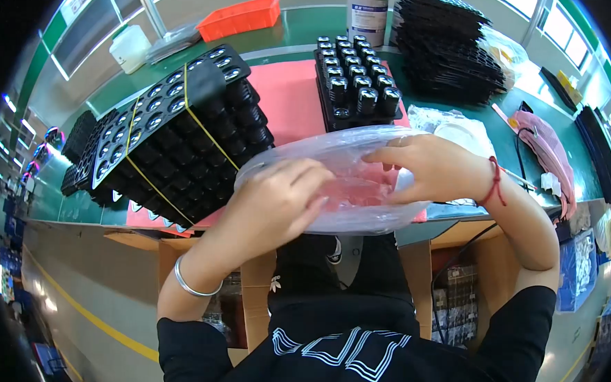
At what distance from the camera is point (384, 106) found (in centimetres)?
24.4

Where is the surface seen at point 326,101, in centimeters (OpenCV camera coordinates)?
(2.7, -11.9, 26.6)

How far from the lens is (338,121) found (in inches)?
10.20

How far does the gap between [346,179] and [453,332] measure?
0.979 metres

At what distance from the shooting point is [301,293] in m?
0.507

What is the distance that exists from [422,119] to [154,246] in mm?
998

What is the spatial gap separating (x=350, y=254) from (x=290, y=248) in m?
0.552

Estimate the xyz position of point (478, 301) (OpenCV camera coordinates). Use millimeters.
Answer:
(850, 532, 677)

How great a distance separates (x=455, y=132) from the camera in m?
0.301

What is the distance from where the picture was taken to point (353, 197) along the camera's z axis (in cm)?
27.5

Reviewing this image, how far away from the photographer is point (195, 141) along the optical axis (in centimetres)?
19.1

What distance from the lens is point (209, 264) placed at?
18.6cm

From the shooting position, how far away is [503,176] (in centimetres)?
15.2

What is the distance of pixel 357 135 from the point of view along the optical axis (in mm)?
222

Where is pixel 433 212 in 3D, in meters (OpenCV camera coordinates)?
(0.186, 0.029, 0.268)
